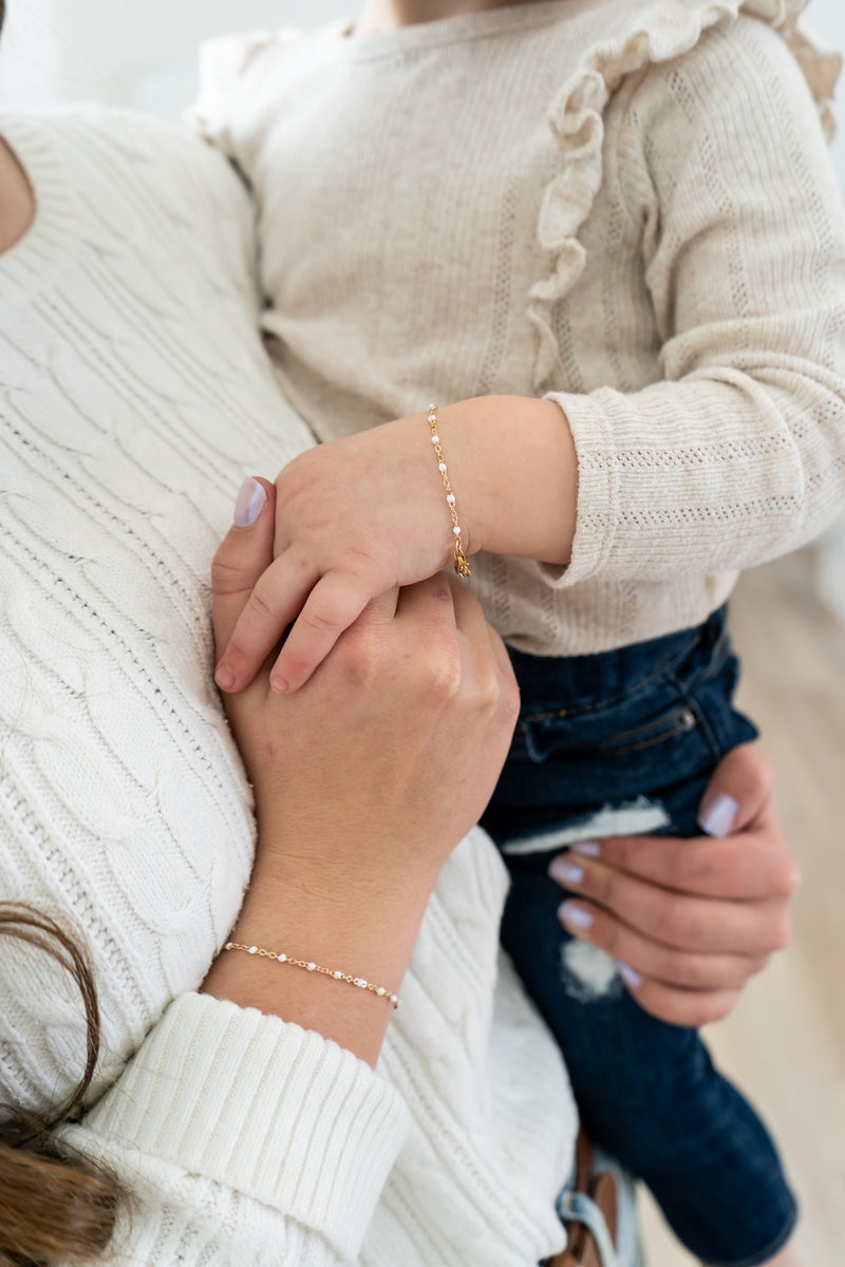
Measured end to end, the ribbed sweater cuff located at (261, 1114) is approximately 3.2 in.
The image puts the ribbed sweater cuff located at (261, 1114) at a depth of 13.4 in.
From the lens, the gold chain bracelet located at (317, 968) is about 14.4 in away.
